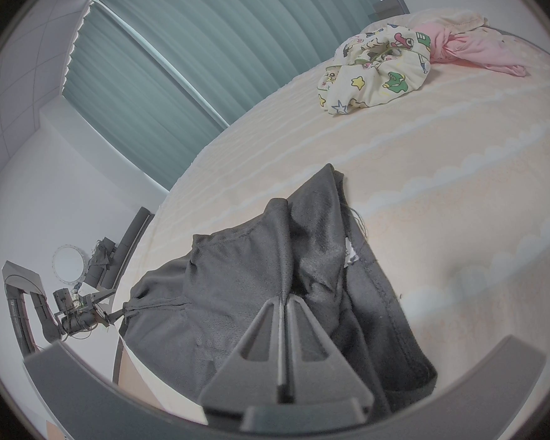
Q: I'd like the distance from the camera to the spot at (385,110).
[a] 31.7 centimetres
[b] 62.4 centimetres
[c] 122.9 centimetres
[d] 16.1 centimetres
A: [d] 16.1 centimetres
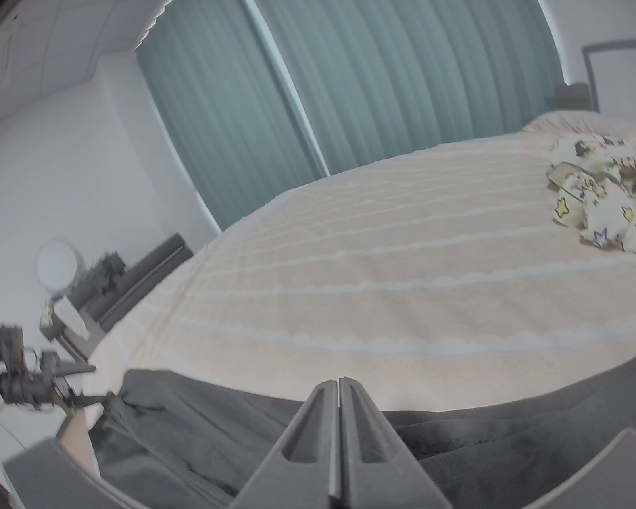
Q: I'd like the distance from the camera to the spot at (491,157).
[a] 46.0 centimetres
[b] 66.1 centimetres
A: [a] 46.0 centimetres
